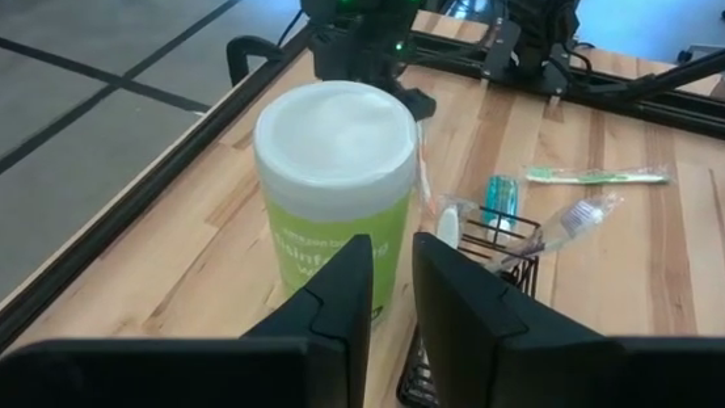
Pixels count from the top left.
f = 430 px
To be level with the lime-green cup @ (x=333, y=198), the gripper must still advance 12.8 cm.
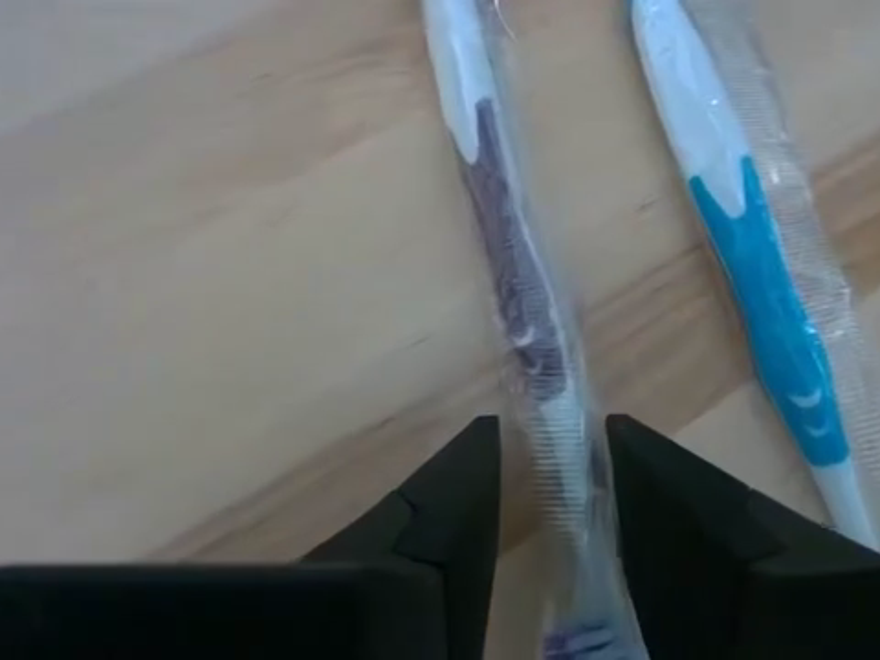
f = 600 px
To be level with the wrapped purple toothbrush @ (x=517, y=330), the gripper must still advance 1.2 cm.
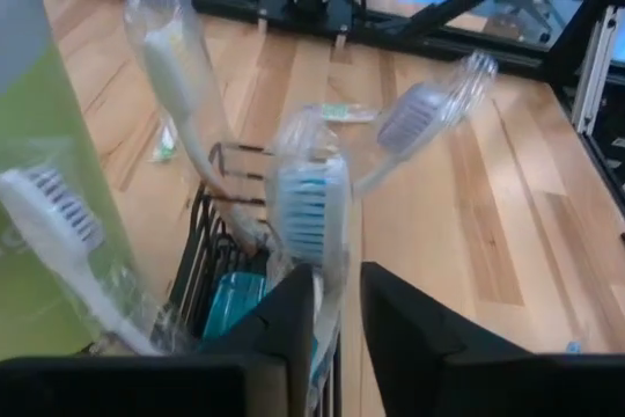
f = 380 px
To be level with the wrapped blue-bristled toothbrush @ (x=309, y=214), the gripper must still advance 1.1 cm.
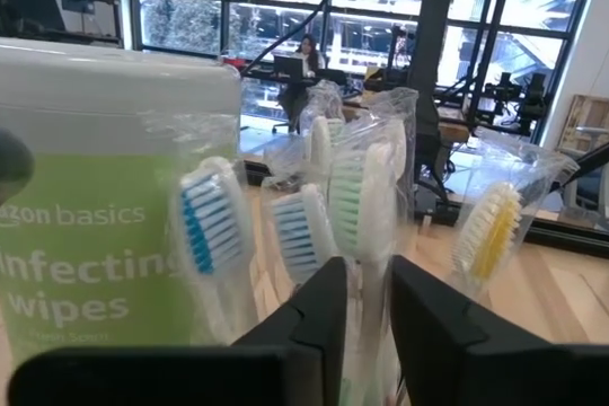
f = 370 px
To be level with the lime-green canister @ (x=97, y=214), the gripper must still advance 2.0 cm.
